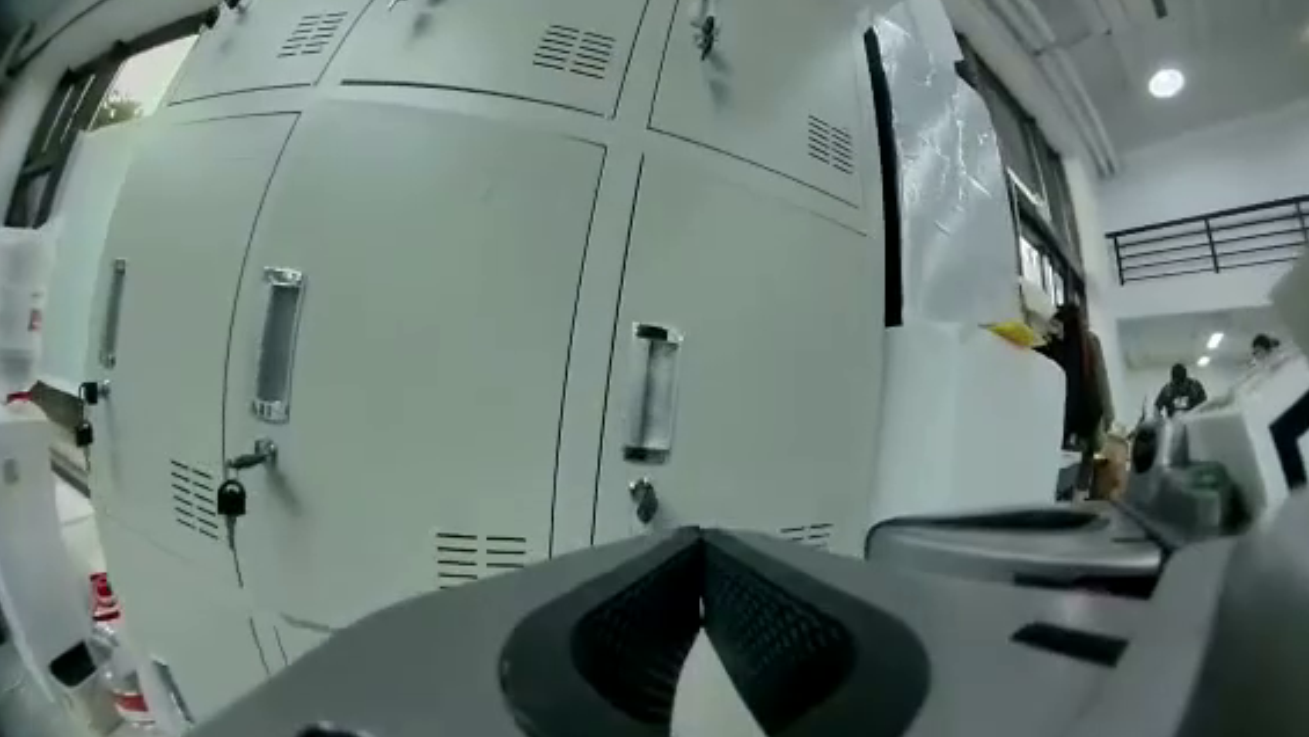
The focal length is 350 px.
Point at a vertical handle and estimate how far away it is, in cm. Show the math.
Pixel: (656, 344)
Opposite edges: (645, 459), (658, 325)
Span in the image = sqrt((658 - 645)**2 + (459 - 325)**2) = 135 px
Real span ~ 10.8 cm
Depth = focal length * real span / span in the image = 350 * 10.8 / 135 = 28.0 cm
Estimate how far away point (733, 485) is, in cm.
29.8
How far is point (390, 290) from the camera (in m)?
0.204
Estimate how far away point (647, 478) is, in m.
0.270
